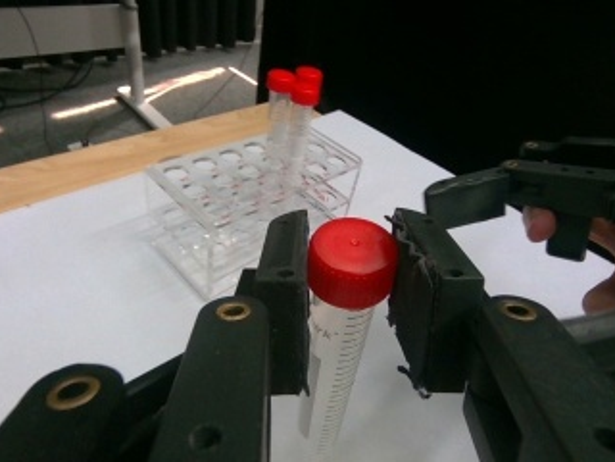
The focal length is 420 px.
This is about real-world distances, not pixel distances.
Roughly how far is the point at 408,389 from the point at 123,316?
19.8 centimetres

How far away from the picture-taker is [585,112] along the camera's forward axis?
80.4 centimetres

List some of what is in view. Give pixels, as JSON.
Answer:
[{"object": "red cap", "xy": [350, 262]}]

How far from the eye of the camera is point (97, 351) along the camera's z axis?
26.3 cm

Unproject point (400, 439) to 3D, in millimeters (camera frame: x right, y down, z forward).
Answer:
(57, 126, 251)

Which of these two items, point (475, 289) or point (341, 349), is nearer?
point (475, 289)

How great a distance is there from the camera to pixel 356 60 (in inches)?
52.28

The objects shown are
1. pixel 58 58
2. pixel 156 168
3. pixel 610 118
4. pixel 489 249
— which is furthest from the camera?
pixel 58 58

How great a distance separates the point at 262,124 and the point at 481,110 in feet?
2.163

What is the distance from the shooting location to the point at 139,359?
263 mm

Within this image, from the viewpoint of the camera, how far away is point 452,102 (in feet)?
3.498

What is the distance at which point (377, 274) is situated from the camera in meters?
0.084

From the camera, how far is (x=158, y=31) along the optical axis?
2.104 metres

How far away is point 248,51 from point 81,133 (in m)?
1.266

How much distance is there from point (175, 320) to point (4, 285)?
12.0 centimetres

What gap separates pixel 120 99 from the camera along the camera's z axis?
1.769 m

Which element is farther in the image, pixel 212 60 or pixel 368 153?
pixel 212 60

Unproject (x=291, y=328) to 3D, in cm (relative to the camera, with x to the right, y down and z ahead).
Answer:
(-0.3, 1.7, 7.1)
